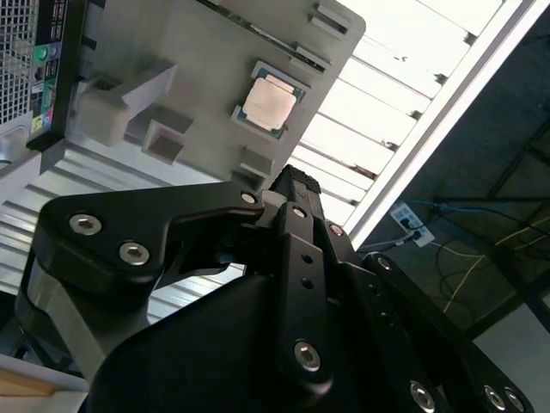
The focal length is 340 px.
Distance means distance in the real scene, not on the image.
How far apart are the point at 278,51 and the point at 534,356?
174.4 centimetres

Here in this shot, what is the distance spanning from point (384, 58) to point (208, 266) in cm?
29.3

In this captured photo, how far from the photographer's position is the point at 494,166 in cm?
123.1

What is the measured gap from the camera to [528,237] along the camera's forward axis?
1.374 m

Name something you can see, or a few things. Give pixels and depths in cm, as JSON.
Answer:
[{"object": "cpu", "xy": [269, 101], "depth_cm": 32.6}]

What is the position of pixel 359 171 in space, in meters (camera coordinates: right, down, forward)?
(0.098, -0.037, 0.388)

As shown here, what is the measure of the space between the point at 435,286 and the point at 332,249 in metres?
1.662

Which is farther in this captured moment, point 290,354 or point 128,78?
point 128,78

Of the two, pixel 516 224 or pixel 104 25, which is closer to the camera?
pixel 104 25

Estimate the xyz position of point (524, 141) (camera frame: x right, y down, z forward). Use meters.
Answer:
(0.880, -0.219, 1.180)

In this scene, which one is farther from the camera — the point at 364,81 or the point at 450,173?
the point at 450,173

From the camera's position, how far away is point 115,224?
7.8cm

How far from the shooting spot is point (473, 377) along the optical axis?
8.7cm

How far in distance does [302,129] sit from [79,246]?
307 millimetres

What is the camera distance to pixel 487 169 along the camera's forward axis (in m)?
1.238

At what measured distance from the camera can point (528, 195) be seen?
126.2 cm

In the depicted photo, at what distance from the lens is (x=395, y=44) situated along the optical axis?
1.035 feet

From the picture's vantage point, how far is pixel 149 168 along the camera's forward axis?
1.293 feet
